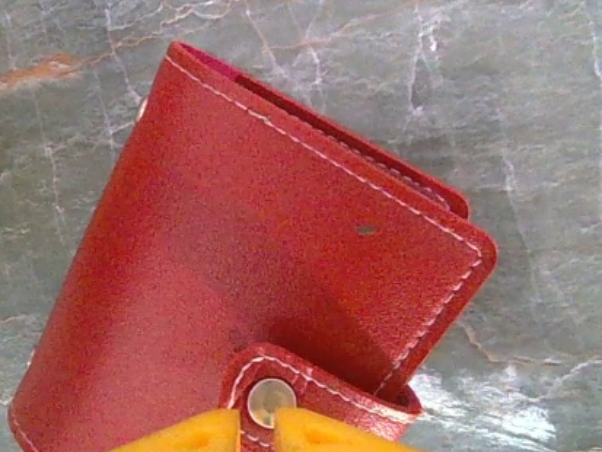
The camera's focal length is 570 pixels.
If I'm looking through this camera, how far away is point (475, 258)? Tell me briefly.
Around 3.8 inches.
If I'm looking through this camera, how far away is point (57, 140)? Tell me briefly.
Around 5.5 inches.
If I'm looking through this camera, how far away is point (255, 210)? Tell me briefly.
Around 4.0 inches.
